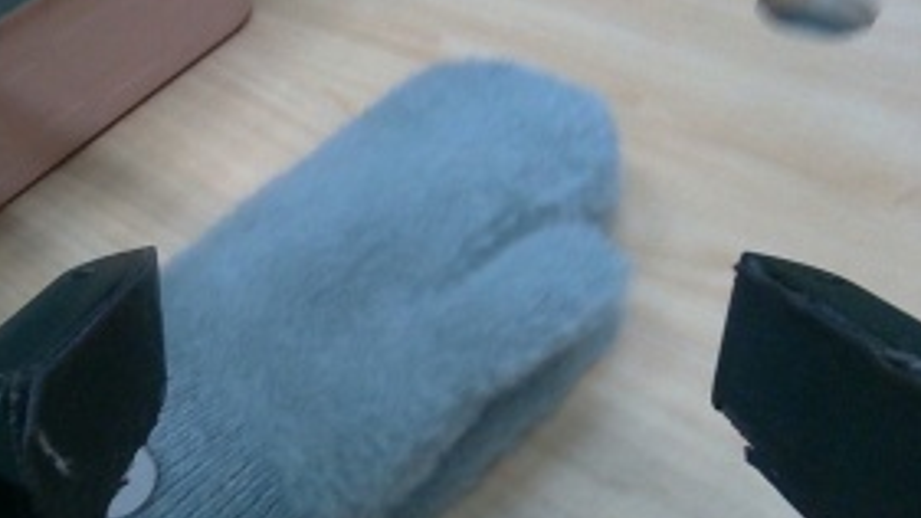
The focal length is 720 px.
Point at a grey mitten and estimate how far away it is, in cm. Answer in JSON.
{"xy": [391, 306], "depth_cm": 17.8}
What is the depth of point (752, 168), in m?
0.271
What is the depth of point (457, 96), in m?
0.225
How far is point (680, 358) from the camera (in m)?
0.225
